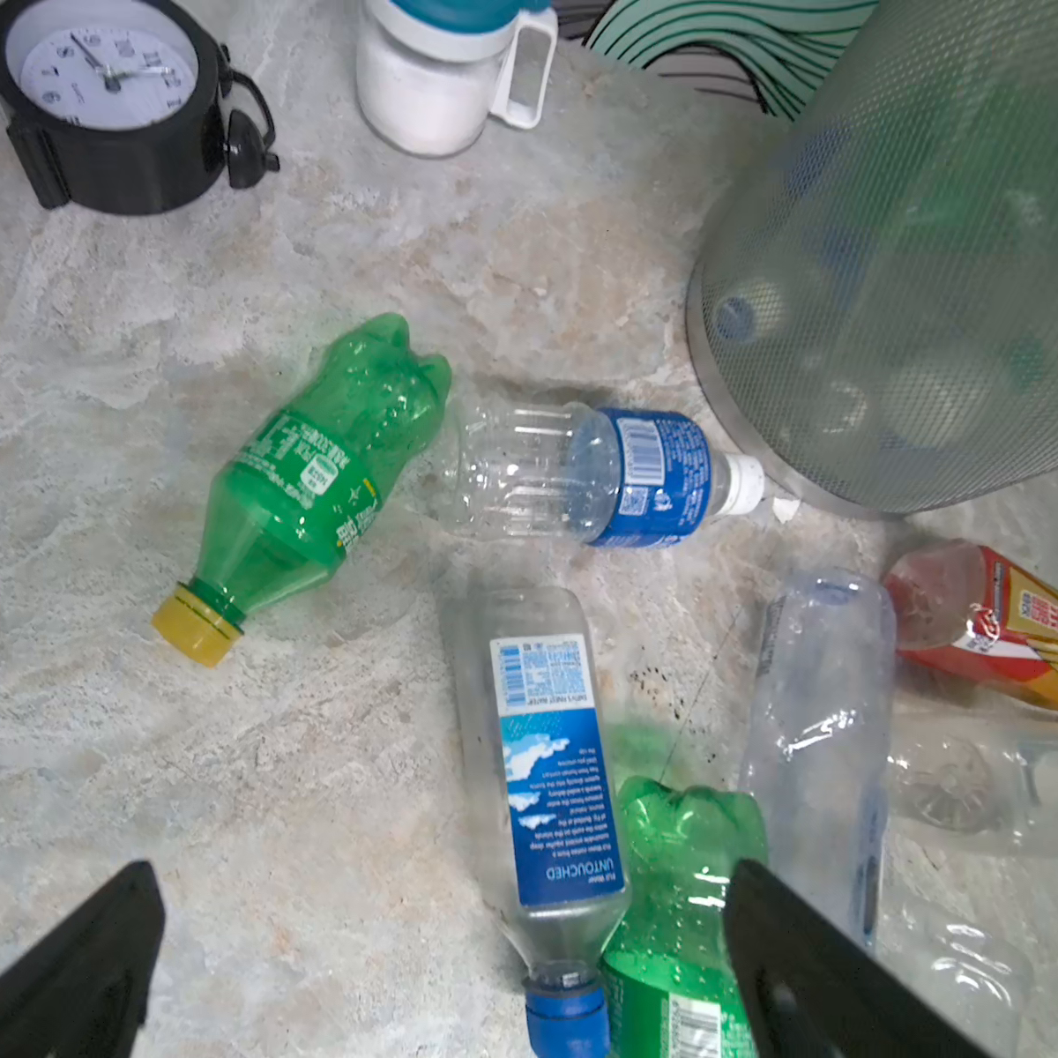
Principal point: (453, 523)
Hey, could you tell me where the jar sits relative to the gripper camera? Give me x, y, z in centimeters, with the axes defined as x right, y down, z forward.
[-0.5, -23.8, 30.6]
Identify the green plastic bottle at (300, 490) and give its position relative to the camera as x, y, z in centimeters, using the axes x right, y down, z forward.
[-5.5, -1.9, 22.9]
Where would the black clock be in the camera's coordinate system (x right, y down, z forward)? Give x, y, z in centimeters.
[-16.4, -21.7, 29.4]
